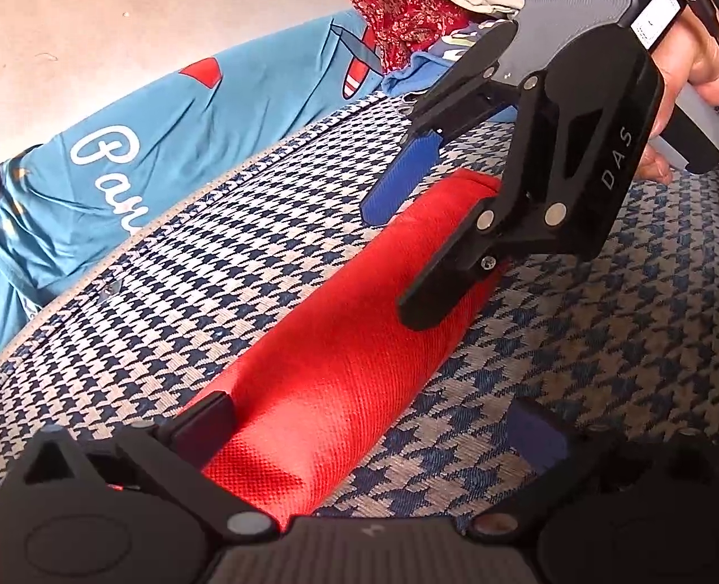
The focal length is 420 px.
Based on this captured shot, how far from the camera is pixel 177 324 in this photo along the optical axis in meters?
0.31

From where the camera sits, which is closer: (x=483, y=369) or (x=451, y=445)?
(x=451, y=445)

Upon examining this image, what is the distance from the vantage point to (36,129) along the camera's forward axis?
1.294ft

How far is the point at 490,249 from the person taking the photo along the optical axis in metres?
0.13

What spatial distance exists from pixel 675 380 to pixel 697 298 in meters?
0.07

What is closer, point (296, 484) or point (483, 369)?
point (296, 484)

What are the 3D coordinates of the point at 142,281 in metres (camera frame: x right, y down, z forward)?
(-0.210, -0.011, 0.369)

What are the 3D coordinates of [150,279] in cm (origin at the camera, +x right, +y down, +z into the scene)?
(-19.9, -1.3, 36.8)

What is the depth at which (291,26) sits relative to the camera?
0.62 meters

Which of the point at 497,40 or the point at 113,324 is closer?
the point at 497,40

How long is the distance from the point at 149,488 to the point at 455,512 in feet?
0.41

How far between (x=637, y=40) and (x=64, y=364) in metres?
0.43

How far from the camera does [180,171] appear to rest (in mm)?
474

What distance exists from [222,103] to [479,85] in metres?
0.44

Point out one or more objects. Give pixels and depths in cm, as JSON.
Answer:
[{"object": "red shopping bag", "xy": [344, 349], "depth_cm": 16.0}, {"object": "blue-and-white houndstooth cover", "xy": [169, 293], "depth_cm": 34.2}]

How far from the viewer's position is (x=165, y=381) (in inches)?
10.32

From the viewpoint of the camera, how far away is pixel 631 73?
97 millimetres

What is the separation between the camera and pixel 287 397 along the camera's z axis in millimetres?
148
